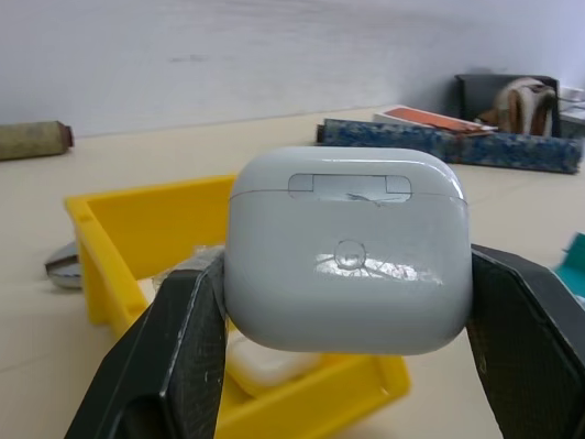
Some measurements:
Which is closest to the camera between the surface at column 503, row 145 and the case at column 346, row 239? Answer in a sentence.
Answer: Of the surface at column 503, row 145 and the case at column 346, row 239, the one in front from the camera's view is the case at column 346, row 239.
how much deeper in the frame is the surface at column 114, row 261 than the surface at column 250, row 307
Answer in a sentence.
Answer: Measured from the camera, the surface at column 114, row 261 sits behind the surface at column 250, row 307 by 5.4 in.
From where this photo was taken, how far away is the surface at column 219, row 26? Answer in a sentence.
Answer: The camera sees the surface at column 219, row 26 at a depth of 29.3 in.
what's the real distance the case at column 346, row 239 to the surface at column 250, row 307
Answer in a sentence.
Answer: The direct distance between the case at column 346, row 239 and the surface at column 250, row 307 works out to 1.0 in.
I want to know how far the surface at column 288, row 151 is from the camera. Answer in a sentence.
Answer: Measured from the camera, the surface at column 288, row 151 is 4.0 in away.
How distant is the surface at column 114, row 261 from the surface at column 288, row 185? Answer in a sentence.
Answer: The surface at column 288, row 185 and the surface at column 114, row 261 are 6.4 in apart.
